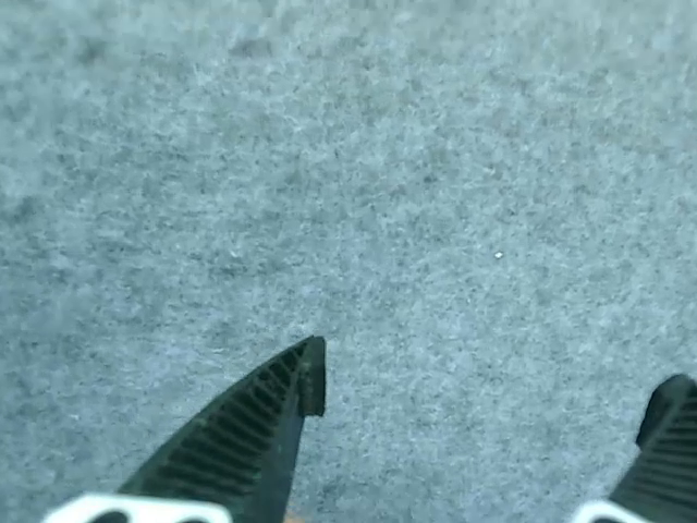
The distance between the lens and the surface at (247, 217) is 0.148 m.
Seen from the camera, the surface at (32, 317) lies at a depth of 0.144 m.
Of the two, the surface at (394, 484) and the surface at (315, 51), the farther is the surface at (394, 484).
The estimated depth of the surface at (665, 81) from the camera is 0.158 m.
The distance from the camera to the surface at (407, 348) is 0.159 m.
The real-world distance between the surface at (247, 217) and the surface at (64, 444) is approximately 0.089 m.
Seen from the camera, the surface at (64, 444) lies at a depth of 0.150 m.
